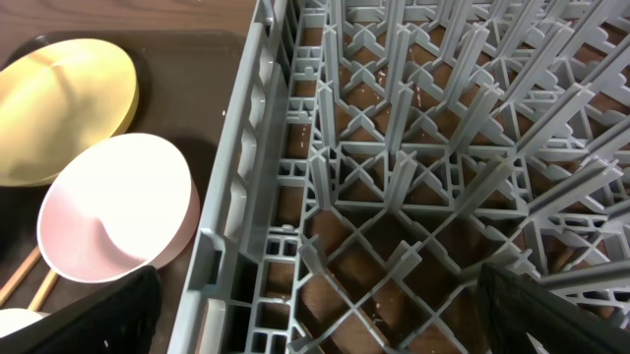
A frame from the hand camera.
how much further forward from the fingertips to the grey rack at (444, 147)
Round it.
18 cm

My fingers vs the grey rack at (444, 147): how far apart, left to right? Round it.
11 cm to the right

